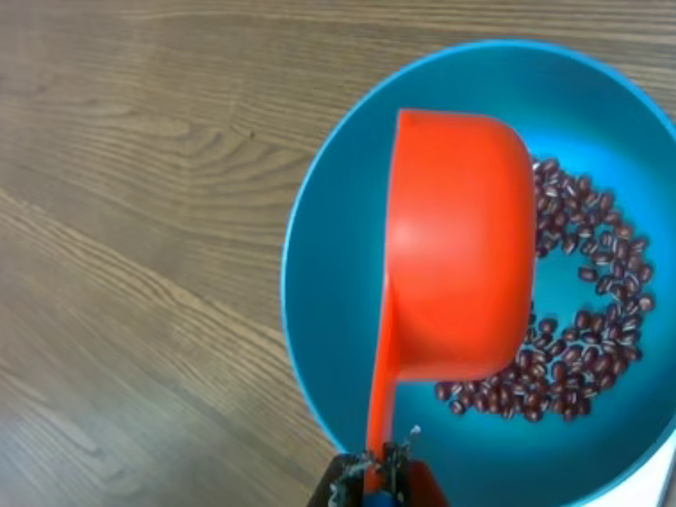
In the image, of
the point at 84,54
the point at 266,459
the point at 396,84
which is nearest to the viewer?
the point at 396,84

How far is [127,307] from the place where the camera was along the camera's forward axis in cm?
50.2

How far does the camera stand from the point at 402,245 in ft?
0.359

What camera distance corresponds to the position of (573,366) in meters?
0.227

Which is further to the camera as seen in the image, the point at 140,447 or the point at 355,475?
the point at 140,447

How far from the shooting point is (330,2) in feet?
1.301

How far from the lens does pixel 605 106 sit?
0.190 metres

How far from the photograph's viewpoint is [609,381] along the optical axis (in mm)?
218

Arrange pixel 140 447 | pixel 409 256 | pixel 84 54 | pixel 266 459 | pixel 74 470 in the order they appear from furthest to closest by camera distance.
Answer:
pixel 84 54 → pixel 74 470 → pixel 140 447 → pixel 266 459 → pixel 409 256

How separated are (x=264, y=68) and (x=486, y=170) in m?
0.346

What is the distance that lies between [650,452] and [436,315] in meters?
0.093

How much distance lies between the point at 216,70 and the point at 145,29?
115 mm

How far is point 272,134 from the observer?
1.369 ft

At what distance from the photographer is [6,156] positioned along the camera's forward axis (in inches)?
26.50

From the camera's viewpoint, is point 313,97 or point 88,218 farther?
point 88,218

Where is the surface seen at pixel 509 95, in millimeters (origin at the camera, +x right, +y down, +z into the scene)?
(67, -61, 221)

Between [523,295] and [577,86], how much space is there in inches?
4.49

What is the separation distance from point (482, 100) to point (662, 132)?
0.265 ft

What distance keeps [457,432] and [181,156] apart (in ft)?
1.084

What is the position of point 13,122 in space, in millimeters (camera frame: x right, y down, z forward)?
(-351, -142, 669)

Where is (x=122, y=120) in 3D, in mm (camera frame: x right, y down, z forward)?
(-190, -117, 538)

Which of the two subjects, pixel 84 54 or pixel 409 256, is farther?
pixel 84 54

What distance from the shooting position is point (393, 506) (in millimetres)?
75
